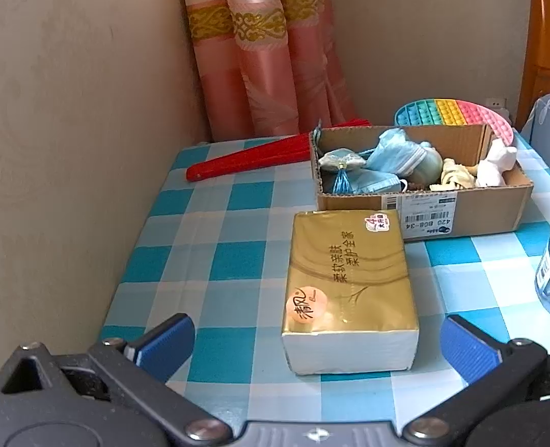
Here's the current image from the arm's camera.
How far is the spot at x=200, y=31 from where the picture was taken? about 0.609 m
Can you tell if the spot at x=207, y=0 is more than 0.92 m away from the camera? no
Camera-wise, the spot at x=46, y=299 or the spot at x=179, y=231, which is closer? the spot at x=46, y=299
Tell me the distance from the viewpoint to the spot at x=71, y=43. about 0.305 m
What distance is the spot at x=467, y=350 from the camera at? about 0.106 m
